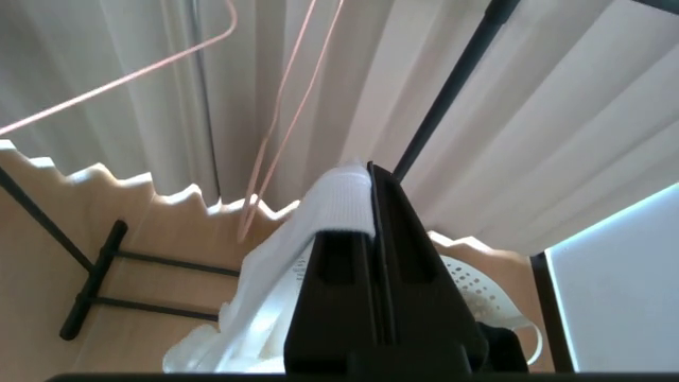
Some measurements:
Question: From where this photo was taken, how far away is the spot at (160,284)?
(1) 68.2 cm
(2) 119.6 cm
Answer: 2

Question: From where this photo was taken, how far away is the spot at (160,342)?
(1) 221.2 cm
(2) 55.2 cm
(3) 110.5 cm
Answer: 3

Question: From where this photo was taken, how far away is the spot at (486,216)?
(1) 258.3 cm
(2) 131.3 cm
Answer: 2

